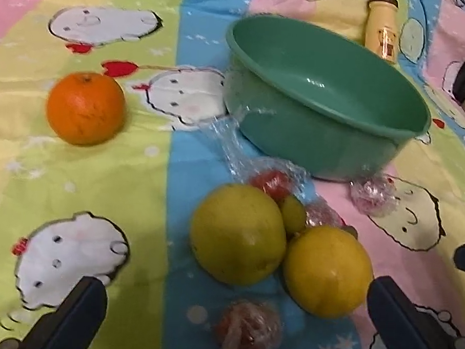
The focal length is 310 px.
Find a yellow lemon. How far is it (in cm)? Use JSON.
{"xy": [326, 270], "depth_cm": 16.1}
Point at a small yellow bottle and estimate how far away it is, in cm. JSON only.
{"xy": [383, 26], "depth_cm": 50.3}
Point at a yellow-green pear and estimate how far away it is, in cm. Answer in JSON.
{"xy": [237, 234], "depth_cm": 15.9}
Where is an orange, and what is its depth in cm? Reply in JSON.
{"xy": [85, 109], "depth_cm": 20.0}
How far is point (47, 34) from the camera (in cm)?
31.7
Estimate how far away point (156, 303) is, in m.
0.163
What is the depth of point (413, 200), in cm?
28.5
